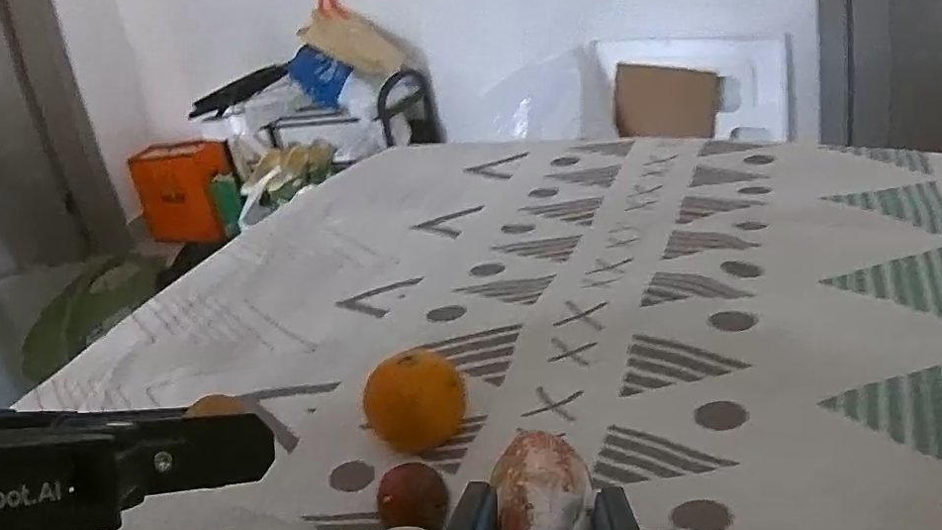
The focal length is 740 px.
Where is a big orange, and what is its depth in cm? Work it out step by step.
Position in the image: (417, 400)
Edges: (368, 421), (463, 380)
Size in the image = √((463 - 368)² + (421 - 380)²) = 103 px
Physical size ≈ 3.7 cm
Distance = focal length · physical size / size in the image = 740 · 3.7 / 103 = 26.6 cm
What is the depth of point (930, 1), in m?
1.311
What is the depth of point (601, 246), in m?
0.374
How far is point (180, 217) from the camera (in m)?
2.332
